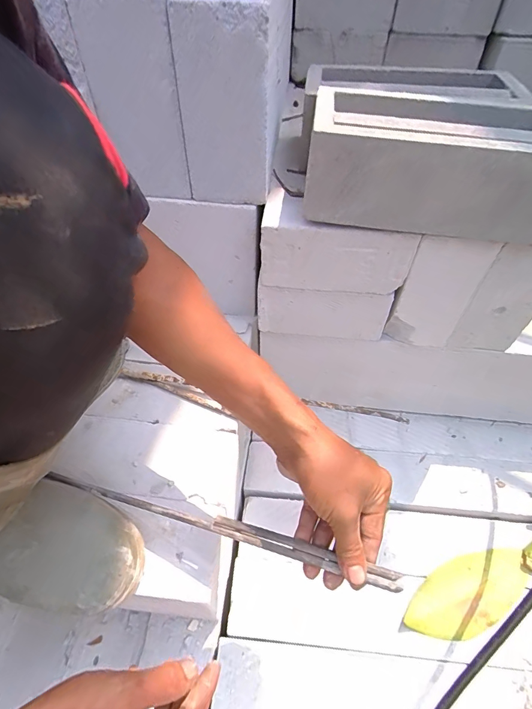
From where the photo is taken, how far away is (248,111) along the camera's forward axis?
399 mm

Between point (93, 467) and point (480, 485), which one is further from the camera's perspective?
point (480, 485)

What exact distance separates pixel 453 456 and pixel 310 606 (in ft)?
1.204

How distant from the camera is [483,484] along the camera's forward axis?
2.142 feet

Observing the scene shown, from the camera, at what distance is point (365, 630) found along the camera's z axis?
52.2 cm

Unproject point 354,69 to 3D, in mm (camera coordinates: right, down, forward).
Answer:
(130, -420, 543)

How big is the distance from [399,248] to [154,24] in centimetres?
34.9

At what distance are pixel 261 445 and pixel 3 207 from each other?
643 mm

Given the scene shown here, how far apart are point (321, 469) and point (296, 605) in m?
0.370

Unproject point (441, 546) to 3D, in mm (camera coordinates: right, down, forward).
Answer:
(281, 307, 590)

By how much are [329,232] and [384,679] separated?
58.6 cm

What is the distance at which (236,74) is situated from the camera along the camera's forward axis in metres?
0.374

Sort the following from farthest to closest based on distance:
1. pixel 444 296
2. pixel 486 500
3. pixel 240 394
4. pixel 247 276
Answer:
pixel 486 500 > pixel 247 276 > pixel 444 296 > pixel 240 394

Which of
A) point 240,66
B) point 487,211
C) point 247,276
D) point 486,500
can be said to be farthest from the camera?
point 486,500

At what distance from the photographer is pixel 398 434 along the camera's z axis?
2.342 ft

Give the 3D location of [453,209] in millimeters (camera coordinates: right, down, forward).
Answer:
(209, -162, 413)

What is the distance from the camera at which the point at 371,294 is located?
0.524 meters

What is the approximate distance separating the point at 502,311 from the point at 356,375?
241mm

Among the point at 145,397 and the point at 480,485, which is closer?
the point at 145,397

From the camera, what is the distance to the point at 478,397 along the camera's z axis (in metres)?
0.678

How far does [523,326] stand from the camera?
0.545 m

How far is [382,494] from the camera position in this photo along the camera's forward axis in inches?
12.41

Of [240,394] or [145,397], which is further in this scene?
[145,397]
